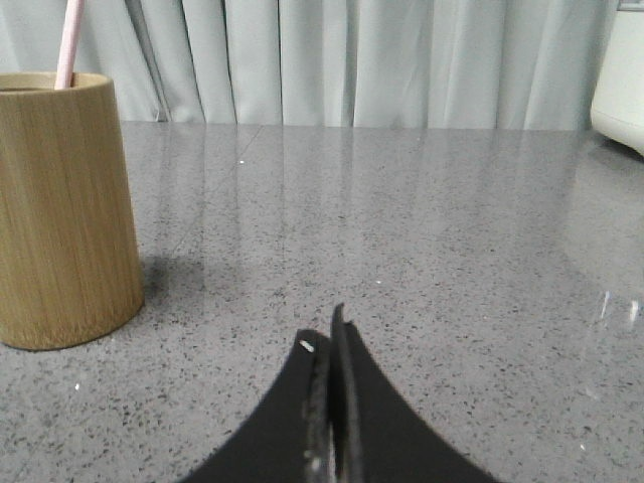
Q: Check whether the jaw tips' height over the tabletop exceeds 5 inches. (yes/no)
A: no
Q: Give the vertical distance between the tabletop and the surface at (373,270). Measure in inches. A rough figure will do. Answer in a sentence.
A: It's 0 inches up.
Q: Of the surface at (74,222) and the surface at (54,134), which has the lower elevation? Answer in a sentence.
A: The surface at (74,222) is lower.
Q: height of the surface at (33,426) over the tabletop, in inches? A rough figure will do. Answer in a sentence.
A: It's 0 inches up.
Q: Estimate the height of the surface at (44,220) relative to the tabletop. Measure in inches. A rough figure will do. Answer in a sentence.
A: It's 3 inches up.
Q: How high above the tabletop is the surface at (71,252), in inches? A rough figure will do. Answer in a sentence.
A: It's 2 inches up.
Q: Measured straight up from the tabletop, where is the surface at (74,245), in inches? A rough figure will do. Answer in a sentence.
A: Its height is 2 inches.
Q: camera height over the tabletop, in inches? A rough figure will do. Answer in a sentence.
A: It's 6 inches up.
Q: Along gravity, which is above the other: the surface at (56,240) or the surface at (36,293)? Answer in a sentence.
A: The surface at (56,240) is higher.
